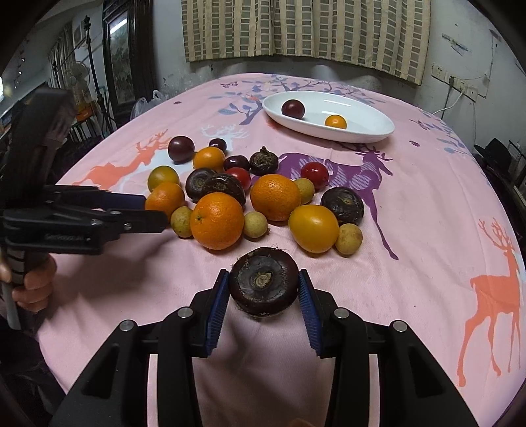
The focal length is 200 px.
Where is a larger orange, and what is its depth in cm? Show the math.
Location: (274, 196)
Endpoints: (255, 182), (293, 209)
Span in the image = √((293 - 255)² + (209 - 182)²) = 47 px
True span ≈ 4.1 cm
Distance = focal length · true span / span in the image = 200 · 4.1 / 47 = 17.4 cm
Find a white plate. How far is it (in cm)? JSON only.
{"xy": [368, 125], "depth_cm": 33.3}
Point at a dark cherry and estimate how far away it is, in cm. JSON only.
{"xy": [293, 108], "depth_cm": 30.3}
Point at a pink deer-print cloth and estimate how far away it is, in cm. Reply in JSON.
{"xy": [419, 220], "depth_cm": 18.1}
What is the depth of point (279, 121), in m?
0.290
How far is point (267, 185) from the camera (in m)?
0.167
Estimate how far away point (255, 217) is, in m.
0.165
